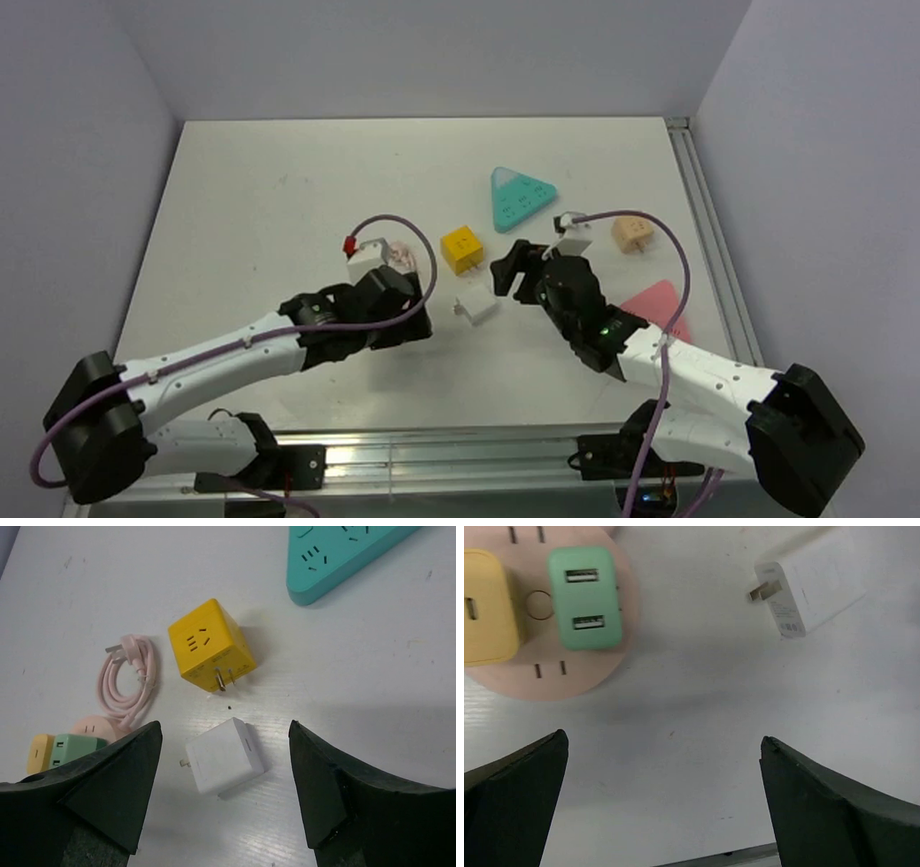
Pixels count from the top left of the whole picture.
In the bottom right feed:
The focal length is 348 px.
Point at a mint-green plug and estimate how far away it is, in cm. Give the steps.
Location: (582, 598)
Edges: (578, 546), (592, 650)
Span in pixels = √((592 - 578)² + (650 - 546)²) = 105 px
Physical span ≈ 4.0 cm
Distance = focal length · physical span / span in pixels = 348 · 4.0 / 105 = 13.3 cm
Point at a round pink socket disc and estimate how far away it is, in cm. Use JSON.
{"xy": [576, 677], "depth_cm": 18.8}
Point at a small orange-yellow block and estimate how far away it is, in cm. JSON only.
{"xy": [470, 606], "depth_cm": 12.9}
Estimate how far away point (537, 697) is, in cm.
18.5
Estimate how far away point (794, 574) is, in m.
0.212
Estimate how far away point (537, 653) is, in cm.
17.9
